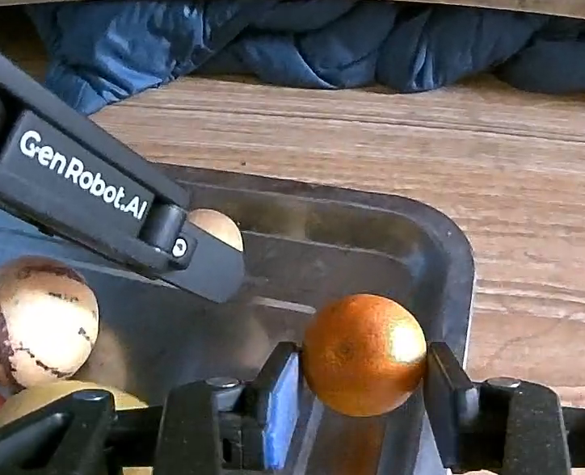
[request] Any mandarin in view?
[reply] yes
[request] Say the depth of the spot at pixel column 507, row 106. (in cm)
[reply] 31.2
